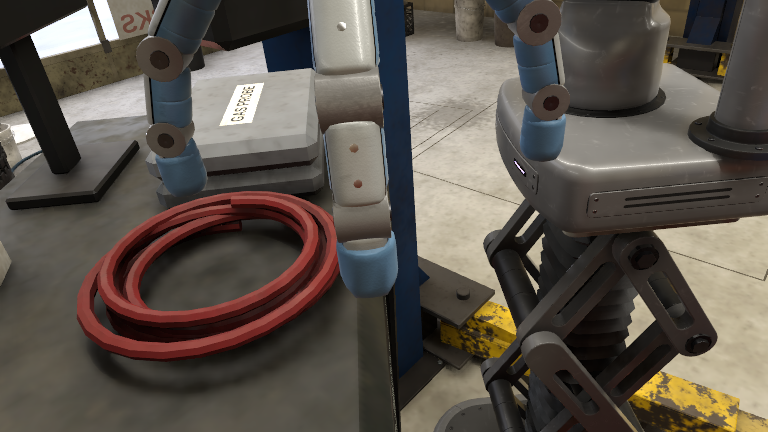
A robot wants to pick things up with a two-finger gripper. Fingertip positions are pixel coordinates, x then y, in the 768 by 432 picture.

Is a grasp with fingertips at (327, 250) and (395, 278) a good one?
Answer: No

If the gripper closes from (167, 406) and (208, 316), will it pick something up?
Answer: Yes

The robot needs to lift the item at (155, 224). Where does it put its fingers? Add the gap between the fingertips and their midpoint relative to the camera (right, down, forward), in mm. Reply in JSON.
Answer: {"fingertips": [[71, 329], [160, 301]], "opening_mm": 65, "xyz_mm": [-206, 76, 418]}

